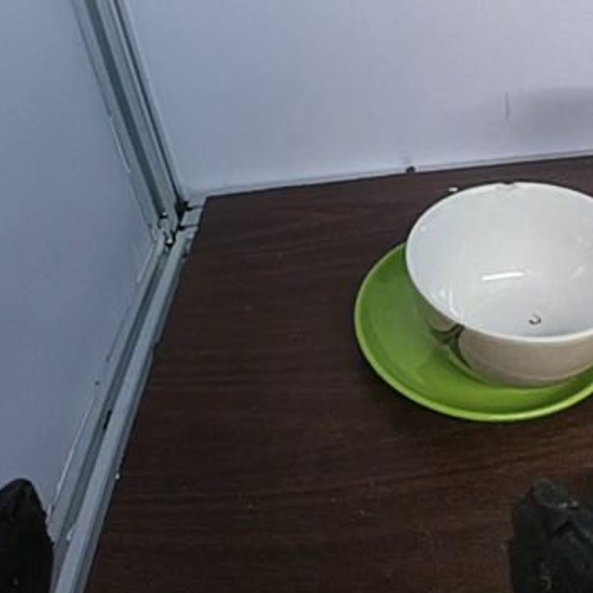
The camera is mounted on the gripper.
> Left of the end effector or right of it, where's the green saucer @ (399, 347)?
Right.
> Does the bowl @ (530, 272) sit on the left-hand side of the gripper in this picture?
No.
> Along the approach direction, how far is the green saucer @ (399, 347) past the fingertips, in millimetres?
173 mm.
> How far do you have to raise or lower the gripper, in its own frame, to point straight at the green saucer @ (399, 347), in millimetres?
Down: 87 mm.
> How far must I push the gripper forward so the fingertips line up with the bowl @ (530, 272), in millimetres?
194 mm.
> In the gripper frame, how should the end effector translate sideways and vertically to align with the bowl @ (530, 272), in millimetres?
Right: 140 mm, down: 55 mm.
